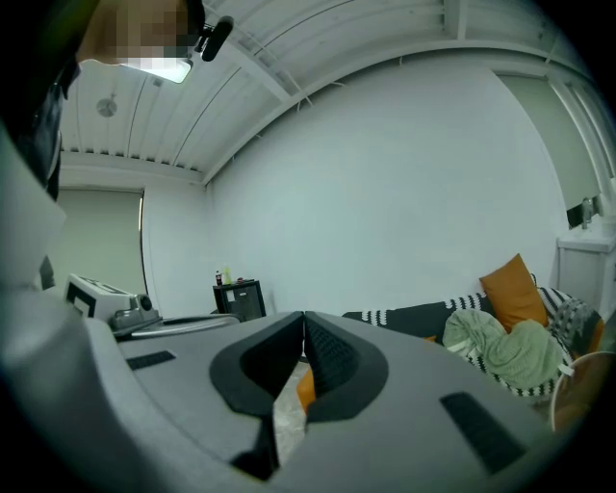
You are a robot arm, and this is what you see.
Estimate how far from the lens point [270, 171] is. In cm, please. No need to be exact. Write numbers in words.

One hundred fifty centimetres

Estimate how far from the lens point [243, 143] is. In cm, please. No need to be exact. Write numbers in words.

One hundred fifty-six centimetres

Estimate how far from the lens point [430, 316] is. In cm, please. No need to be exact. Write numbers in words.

Seventy-two centimetres

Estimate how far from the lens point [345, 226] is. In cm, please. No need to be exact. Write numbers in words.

One hundred eleven centimetres

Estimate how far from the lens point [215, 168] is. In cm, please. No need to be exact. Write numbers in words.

One hundred eighty-two centimetres

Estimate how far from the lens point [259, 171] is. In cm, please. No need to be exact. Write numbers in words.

One hundred sixty centimetres

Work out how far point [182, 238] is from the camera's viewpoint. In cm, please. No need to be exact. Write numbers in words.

One hundred seventy-four centimetres

